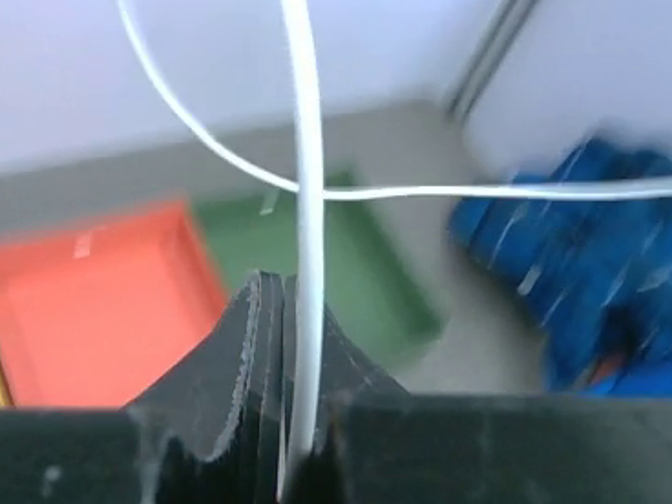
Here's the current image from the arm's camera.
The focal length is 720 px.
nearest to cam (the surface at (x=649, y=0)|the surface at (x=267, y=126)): The surface at (x=649, y=0)
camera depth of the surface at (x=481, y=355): 28.9 inches
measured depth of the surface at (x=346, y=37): 30.3 inches
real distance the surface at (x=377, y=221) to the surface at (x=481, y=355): 6.7 inches
